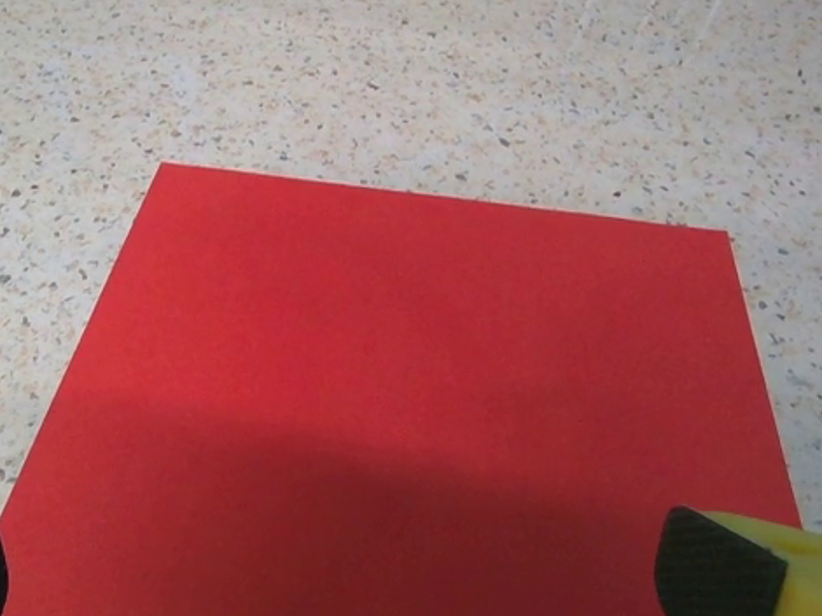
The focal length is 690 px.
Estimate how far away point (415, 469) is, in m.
0.18
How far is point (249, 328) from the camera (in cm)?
20.4
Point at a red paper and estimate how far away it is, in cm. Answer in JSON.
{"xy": [371, 443], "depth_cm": 18.2}
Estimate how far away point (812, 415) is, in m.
0.19
